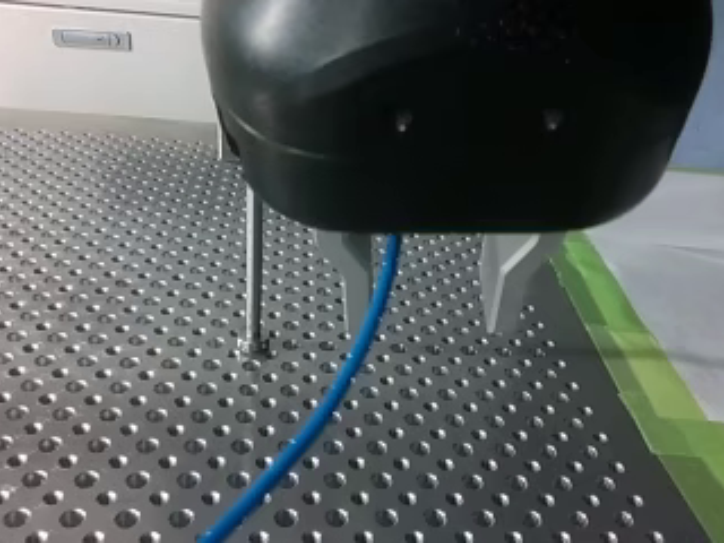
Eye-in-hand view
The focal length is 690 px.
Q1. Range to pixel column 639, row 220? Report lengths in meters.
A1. Around 0.60 meters.

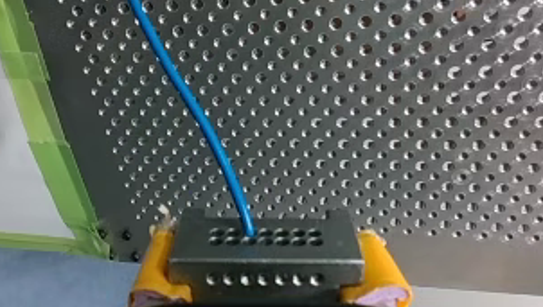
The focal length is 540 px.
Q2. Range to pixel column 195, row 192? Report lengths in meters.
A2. Around 0.50 meters.

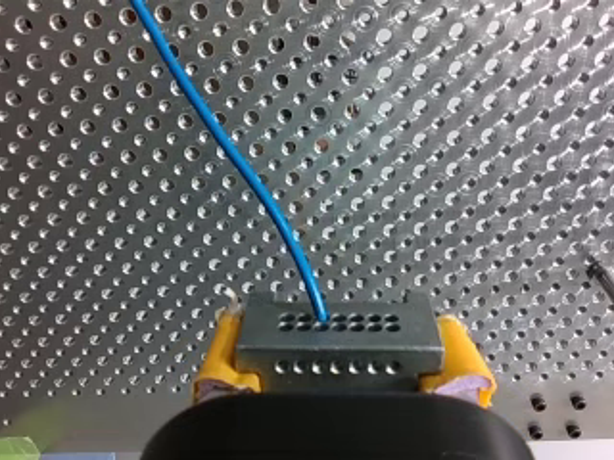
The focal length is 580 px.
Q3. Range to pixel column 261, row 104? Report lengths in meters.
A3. Around 0.35 meters.

